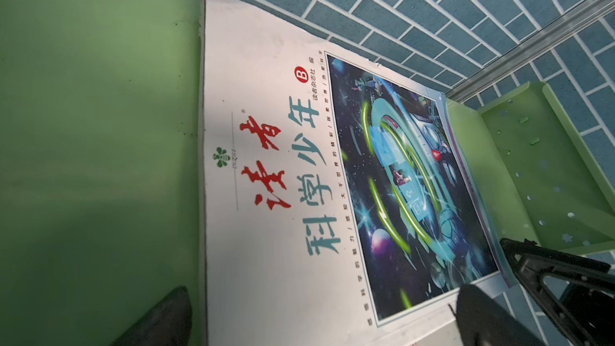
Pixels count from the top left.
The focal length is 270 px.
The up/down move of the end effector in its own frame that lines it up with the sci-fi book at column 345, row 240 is 2.3 cm down.
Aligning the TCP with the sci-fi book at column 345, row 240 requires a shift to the right.
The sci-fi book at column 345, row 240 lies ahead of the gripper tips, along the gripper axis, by 4.8 cm.
